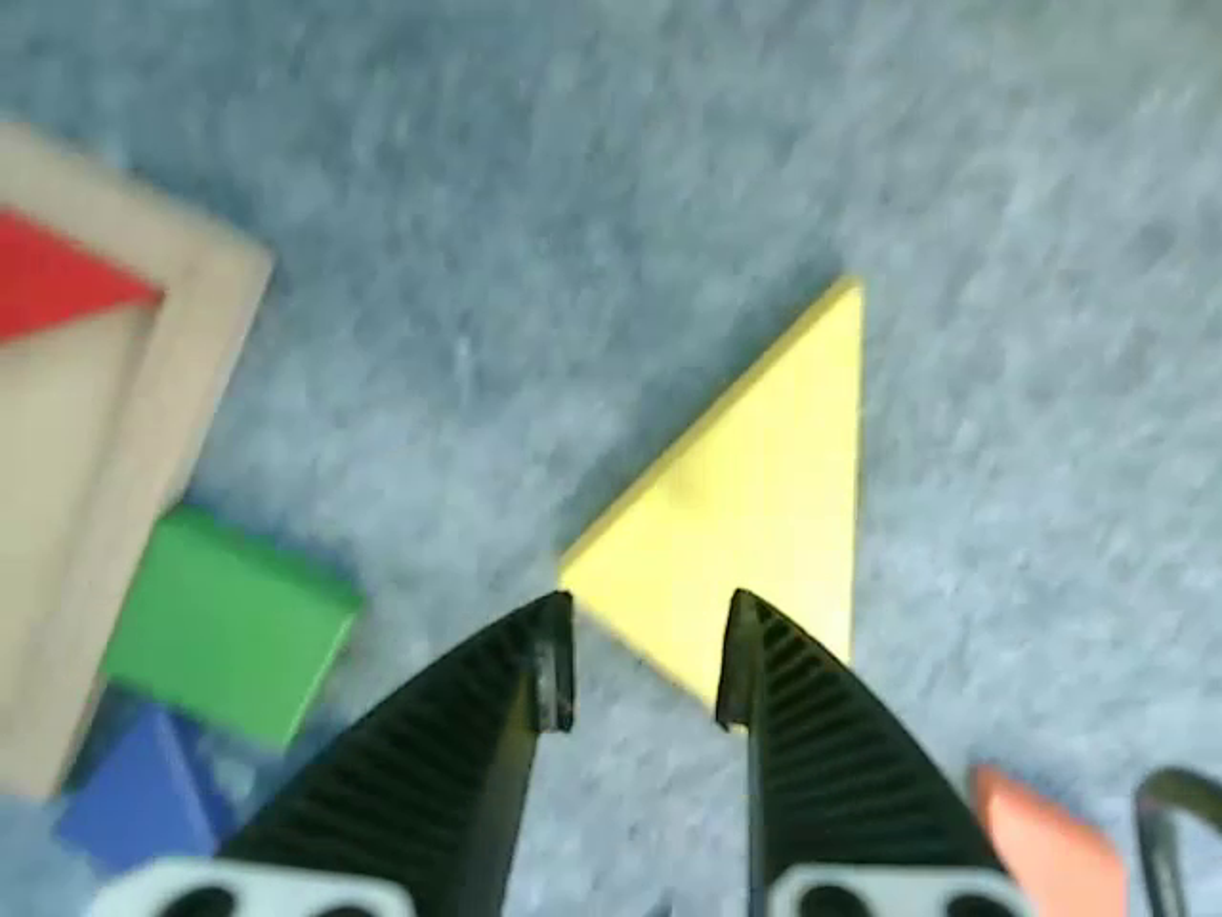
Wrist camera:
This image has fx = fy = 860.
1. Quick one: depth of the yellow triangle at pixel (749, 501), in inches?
It's 5.5 in away.
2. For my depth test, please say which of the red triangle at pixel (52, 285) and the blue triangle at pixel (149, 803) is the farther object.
The blue triangle, I'd say.
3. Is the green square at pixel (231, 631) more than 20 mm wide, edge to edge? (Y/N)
Y
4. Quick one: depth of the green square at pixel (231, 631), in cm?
It's 14.9 cm away.
